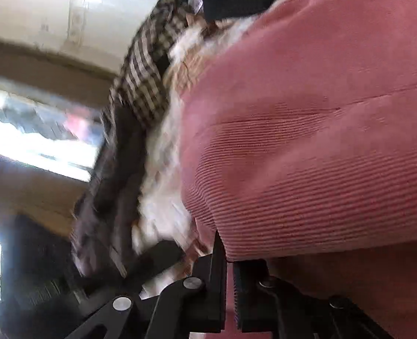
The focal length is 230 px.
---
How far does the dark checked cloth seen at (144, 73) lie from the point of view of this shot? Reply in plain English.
The camera sees the dark checked cloth seen at (144, 73) at a depth of 49.8 centimeters.
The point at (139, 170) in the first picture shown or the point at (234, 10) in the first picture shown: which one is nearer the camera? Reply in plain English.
Depth-wise, of the point at (139, 170) in the first picture shown and the point at (234, 10) in the first picture shown, the nearer is the point at (234, 10) in the first picture shown.
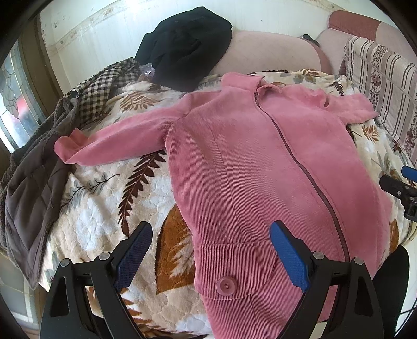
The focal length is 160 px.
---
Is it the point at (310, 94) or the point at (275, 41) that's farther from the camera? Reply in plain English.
Of the point at (310, 94) and the point at (275, 41), the one farther from the camera is the point at (275, 41).
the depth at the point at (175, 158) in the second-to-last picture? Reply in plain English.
The estimated depth of the point at (175, 158) in the second-to-last picture from the camera is 35.3 centimeters.
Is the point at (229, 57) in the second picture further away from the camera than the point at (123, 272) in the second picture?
Yes.
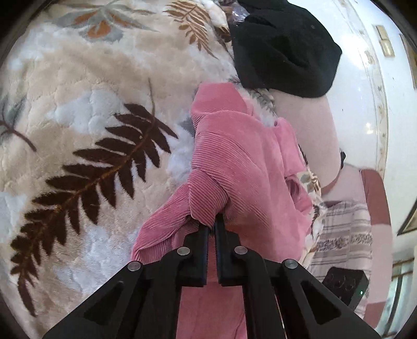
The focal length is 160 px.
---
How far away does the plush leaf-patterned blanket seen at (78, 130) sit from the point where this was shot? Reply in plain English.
Measured from the camera, the plush leaf-patterned blanket seen at (78, 130) is 12.3 centimeters away.
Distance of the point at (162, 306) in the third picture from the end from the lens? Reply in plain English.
The image puts the point at (162, 306) in the third picture from the end at a depth of 6.1 centimeters.
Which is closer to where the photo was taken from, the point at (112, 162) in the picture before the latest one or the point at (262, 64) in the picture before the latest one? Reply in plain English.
Looking at the point at (112, 162) in the picture before the latest one and the point at (262, 64) in the picture before the latest one, the camera sits closer to the point at (112, 162) in the picture before the latest one.
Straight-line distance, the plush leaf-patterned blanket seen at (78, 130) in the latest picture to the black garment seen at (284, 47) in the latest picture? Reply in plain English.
In the real scene, the plush leaf-patterned blanket seen at (78, 130) in the latest picture and the black garment seen at (284, 47) in the latest picture are separated by 56.1 centimeters, point to point.
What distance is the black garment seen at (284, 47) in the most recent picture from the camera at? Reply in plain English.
The camera sees the black garment seen at (284, 47) in the most recent picture at a depth of 35.0 centimeters.
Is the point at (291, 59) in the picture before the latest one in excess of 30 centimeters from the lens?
Yes.
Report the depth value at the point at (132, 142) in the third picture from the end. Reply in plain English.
From the lens, the point at (132, 142) in the third picture from the end is about 50.0 centimeters away.
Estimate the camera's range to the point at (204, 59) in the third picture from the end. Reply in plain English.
The camera's distance to the point at (204, 59) in the third picture from the end comes out to 36.1 centimeters.
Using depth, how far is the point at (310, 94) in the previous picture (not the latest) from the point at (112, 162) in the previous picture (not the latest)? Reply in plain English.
The distance of the point at (310, 94) in the previous picture (not the latest) from the point at (112, 162) in the previous picture (not the latest) is about 57.8 centimeters.
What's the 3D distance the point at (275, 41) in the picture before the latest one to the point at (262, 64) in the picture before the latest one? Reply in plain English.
A string stretched from the point at (275, 41) in the picture before the latest one to the point at (262, 64) in the picture before the latest one would measure 17.8 centimeters.
